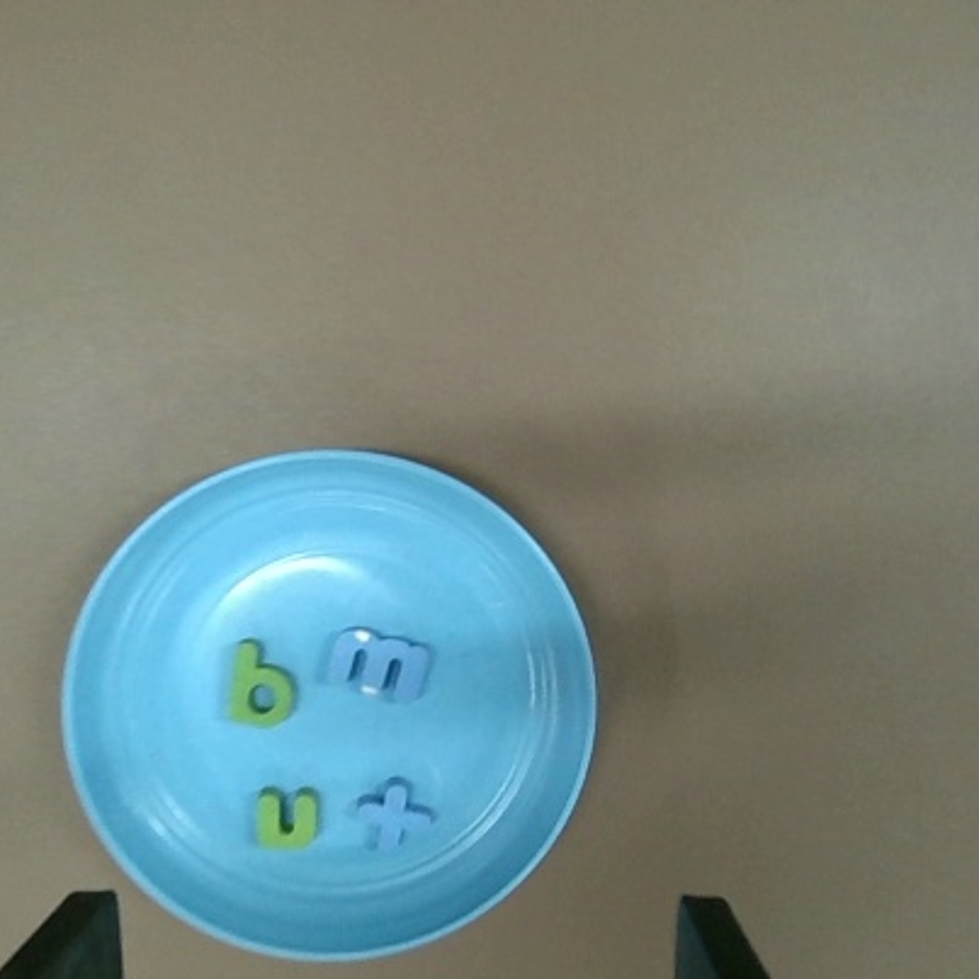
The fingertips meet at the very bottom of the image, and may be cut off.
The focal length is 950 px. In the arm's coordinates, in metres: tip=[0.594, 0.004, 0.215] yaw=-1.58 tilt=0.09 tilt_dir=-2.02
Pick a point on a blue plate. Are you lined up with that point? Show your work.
Blue plate: at (329, 703)
Going straight down, the gripper lands at: (387, 684)
Offset right in the picture ≈ -0.024 m
Offset up in the picture ≈ -0.008 m
Picture right, in the arm's axes = (cos(yaw), sin(yaw)) = (cos(-1.58), sin(-1.58)) = (-0.009, -1.000)
Picture up, in the arm's axes = (-sin(yaw), cos(yaw)) = (1.000, -0.009)
Move = offset right × picture right + offset up × picture up = -0.024 × (-0.009, -1.000) + (-0.008) × (1.000, -0.009) = (-0.008, 0.024) m
Target = tip + move = (0.594, 0.004) + (-0.008, 0.024) = (0.586, 0.028) m
Distance to move = √((-0.008)² + 0.024²) = 0.025 m
Lined up (within 0.02 m)? 0.025 ≥ 0.02, so no
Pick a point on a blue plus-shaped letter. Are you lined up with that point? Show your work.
Blue plus-shaped letter: at (387, 812)
Going straight down, the gripper lands at: (387, 684)
Offset right in the picture ≈ -0.002 m
Offset up in the picture ≈ -0.053 m
Picture right, in the arm's axes = (cos(yaw), sin(yaw)) = (cos(-1.58), sin(-1.58)) = (-0.009, -1.000)
Picture up, in the arm's axes = (-sin(yaw), cos(yaw)) = (1.000, -0.009)
Move = offset right × picture right + offset up × picture up = -0.002 × (-0.009, -1.000) + (-0.053) × (1.000, -0.009) = (-0.053, 0.002) m
Target = tip + move = (0.594, 0.004) + (-0.053, 0.002) = (0.541, 0.006) m
Distance to move = √((-0.053)² + 0.002²) = 0.053 m
Lined up (within 0.02 m)? 0.053 ≥ 0.02, so no
